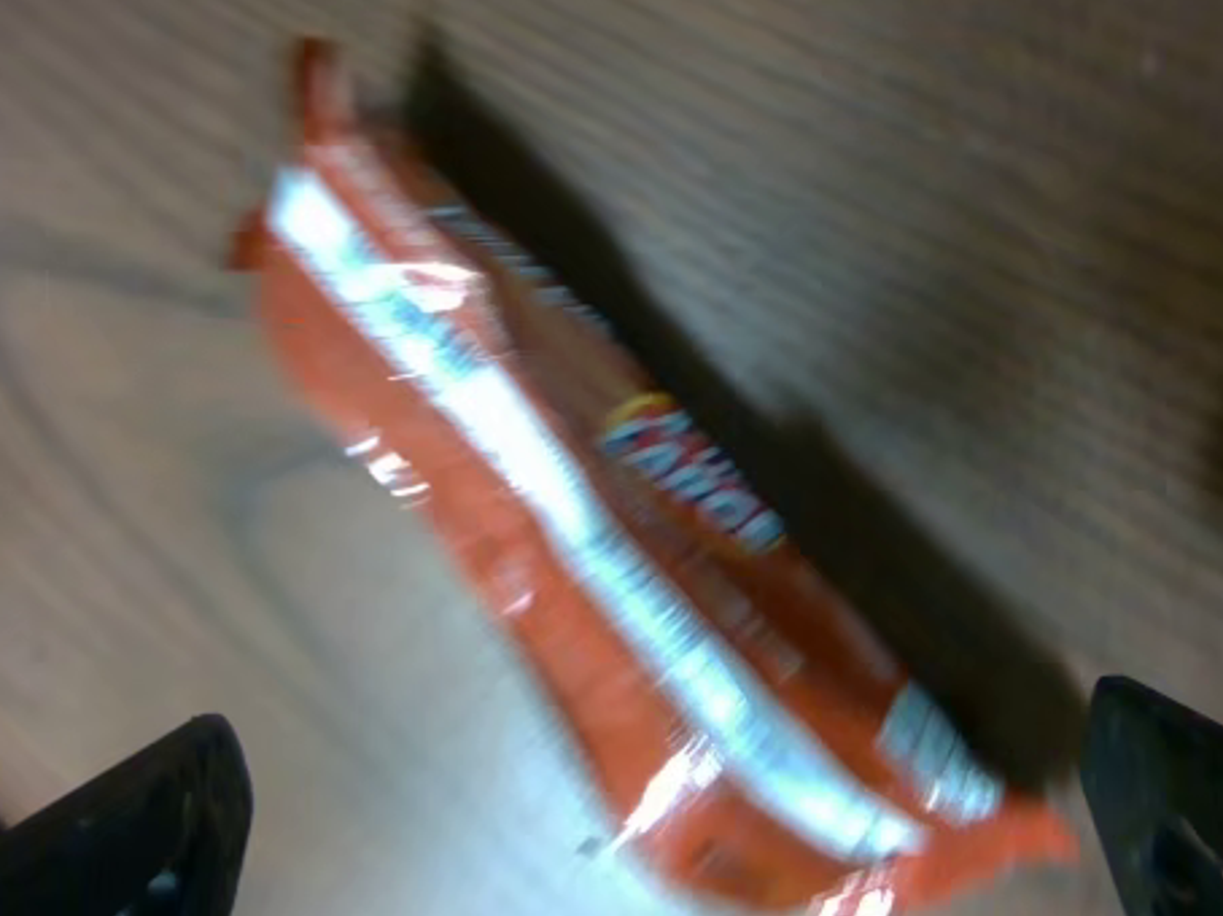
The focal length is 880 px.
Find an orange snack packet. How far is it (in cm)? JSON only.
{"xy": [801, 796], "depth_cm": 12.0}
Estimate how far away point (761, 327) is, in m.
0.139
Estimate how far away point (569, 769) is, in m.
0.173
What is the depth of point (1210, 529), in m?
0.120
